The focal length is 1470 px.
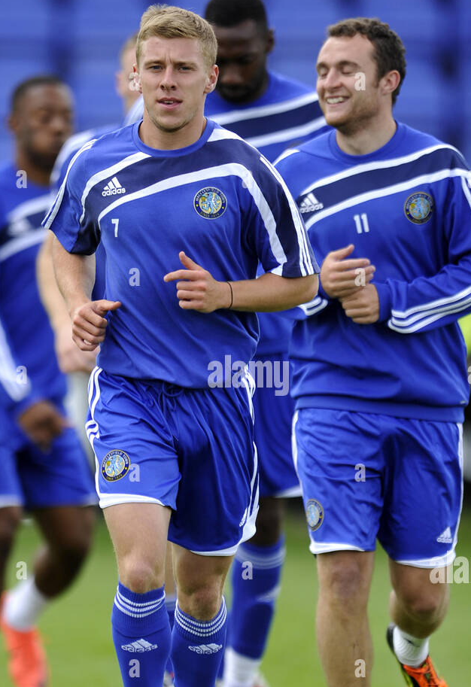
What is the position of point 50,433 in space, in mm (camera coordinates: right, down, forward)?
(-780, 380, 6188)

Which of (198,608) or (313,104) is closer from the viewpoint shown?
(198,608)

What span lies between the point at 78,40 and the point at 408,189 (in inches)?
515

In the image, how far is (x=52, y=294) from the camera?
5913mm

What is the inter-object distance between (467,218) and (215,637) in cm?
159

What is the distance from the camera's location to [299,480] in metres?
5.11

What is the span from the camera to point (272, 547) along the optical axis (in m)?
5.67

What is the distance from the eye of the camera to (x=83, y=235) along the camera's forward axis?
4281mm

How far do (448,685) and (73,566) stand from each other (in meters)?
1.78

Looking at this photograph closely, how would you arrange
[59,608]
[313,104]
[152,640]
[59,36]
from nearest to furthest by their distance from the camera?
[152,640], [313,104], [59,608], [59,36]

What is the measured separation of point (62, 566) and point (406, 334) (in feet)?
7.88

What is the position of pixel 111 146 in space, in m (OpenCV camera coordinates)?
(-0.35, -0.56, 4.24)

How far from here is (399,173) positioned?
15.6ft

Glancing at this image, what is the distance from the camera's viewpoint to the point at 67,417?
6495mm

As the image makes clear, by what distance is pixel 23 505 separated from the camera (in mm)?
6428

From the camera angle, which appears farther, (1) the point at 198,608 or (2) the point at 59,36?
(2) the point at 59,36

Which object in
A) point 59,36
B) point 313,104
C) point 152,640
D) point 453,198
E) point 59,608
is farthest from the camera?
point 59,36

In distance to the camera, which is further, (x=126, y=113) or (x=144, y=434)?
(x=126, y=113)

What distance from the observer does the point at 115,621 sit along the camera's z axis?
13.2 feet

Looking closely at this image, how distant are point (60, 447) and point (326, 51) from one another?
8.08 feet

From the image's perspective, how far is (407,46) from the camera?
56.2 feet

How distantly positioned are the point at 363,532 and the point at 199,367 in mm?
820

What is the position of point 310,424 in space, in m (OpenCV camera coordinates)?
(0.24, 0.26, 4.73)
